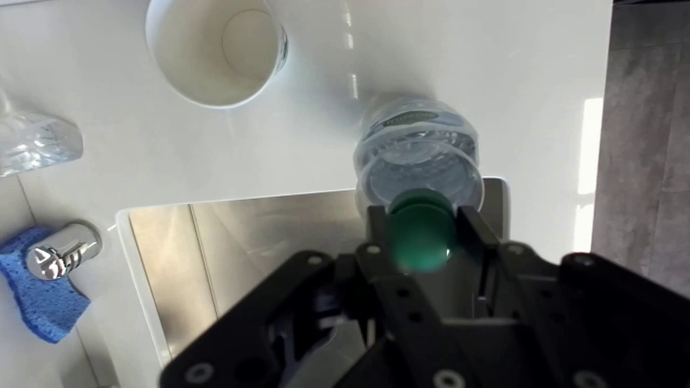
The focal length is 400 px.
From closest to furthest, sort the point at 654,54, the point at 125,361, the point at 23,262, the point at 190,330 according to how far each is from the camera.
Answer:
the point at 23,262
the point at 125,361
the point at 190,330
the point at 654,54

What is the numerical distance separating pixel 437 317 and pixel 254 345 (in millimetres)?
41

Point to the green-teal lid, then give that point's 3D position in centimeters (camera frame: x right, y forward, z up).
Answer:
(422,231), at (3.0, 16.1, -1.5)

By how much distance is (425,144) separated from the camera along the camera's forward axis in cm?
20.7

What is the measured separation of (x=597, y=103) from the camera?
0.37 meters

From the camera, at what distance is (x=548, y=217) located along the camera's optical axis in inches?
15.96

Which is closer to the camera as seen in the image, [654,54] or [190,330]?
[190,330]

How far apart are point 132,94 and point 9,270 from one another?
204mm

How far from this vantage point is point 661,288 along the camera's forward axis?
10.6 centimetres

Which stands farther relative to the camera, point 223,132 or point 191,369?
point 223,132

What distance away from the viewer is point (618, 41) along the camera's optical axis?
44.55 inches

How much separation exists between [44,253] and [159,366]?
7.84 inches

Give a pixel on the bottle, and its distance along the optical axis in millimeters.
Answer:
(419, 161), 199 millimeters

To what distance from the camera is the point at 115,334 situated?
479 millimetres

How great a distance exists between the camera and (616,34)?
112.6cm

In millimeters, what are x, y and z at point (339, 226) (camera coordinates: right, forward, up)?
(-13, 610, -47)

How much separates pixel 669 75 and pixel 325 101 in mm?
1257

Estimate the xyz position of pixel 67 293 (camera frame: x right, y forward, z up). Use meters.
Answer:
(-0.307, 0.433, -0.107)

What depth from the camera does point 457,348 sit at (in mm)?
77
